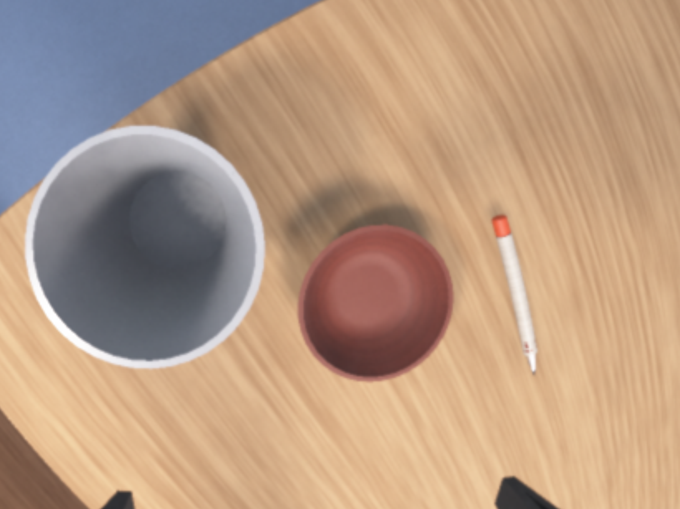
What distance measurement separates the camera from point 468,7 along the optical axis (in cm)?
27.6

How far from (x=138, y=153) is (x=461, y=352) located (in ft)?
0.78

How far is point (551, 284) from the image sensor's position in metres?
0.32

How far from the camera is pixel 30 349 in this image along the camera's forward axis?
0.26 meters

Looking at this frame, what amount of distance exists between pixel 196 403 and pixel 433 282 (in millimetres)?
166

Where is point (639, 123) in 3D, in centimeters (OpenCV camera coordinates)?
(23.3, -10.5, 31.6)

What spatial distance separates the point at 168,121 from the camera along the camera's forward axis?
25.3cm

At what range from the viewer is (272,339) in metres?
0.29

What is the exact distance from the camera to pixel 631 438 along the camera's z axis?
1.228 feet

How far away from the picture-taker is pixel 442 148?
28.8 cm

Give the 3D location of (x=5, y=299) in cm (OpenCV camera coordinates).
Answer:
(-20.7, 2.4, 24.7)

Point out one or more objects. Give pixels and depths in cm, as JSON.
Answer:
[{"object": "bowl", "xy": [375, 304], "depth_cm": 29.2}, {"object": "cup", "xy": [145, 247], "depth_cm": 25.8}, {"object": "pen", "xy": [516, 287], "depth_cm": 30.4}]

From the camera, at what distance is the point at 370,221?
287 millimetres
